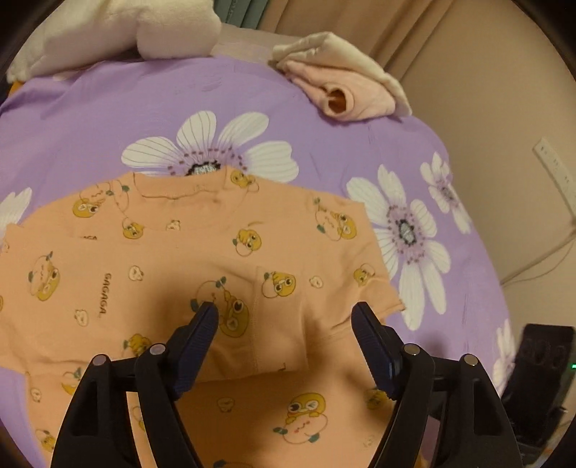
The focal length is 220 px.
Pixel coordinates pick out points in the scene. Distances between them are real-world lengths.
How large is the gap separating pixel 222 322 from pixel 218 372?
1.52 inches

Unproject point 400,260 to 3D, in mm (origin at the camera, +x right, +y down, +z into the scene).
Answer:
(149, 17, 264)

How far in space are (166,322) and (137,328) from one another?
25mm

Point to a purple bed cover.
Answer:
(108, 118)

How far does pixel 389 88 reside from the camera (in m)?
0.326

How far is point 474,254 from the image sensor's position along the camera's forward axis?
1.249ft

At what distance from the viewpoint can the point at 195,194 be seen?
202mm

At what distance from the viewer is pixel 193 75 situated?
236 millimetres

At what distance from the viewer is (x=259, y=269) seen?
0.189 m

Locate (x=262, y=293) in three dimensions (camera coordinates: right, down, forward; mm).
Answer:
(-21, 38, 179)

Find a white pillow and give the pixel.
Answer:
(119, 32)

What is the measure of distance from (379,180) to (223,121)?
25.1cm

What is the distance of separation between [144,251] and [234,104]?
0.238 meters

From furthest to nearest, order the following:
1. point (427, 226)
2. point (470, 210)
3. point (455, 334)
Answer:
1. point (470, 210)
2. point (427, 226)
3. point (455, 334)

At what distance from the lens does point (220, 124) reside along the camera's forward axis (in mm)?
254

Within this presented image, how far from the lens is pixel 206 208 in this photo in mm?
200

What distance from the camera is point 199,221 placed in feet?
0.629

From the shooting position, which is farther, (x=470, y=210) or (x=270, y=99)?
(x=470, y=210)

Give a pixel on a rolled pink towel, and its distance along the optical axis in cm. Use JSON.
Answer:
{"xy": [345, 93], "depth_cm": 26.4}

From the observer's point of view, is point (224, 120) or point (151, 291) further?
point (224, 120)
